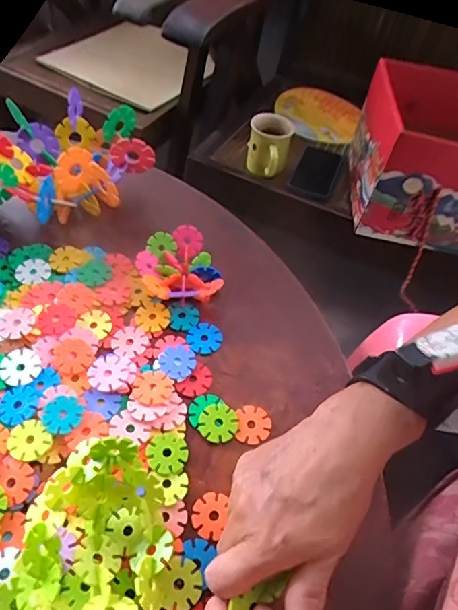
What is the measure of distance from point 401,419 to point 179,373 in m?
0.19

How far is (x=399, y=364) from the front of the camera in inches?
10.35

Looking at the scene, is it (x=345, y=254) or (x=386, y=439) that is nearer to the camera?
(x=386, y=439)

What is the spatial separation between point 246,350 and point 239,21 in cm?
74.2

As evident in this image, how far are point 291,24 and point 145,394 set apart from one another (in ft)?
3.22

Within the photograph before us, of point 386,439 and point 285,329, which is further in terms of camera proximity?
point 285,329

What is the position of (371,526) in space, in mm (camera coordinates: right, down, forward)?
(104, 162, 346)

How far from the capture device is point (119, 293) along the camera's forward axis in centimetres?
44.4

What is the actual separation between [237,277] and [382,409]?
0.730 ft

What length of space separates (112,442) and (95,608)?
95mm

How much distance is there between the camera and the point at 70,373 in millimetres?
393

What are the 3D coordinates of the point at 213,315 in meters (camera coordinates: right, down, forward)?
(-0.015, 0.010, 0.447)

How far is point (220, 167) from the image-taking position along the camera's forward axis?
0.86 meters

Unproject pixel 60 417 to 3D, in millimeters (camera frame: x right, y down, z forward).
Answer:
(-131, 87, 368)

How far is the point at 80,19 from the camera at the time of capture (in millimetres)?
1198

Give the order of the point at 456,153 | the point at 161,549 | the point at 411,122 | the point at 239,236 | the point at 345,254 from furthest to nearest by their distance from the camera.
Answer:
the point at 411,122
the point at 345,254
the point at 456,153
the point at 239,236
the point at 161,549

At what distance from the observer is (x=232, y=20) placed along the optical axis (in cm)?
88.1

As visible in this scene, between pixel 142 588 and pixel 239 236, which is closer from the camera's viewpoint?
pixel 142 588

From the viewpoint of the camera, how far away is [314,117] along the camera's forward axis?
0.99m

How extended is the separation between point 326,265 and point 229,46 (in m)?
0.48

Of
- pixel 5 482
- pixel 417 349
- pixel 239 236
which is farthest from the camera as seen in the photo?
pixel 239 236

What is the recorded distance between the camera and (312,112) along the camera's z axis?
981 mm

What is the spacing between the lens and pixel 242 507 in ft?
0.90
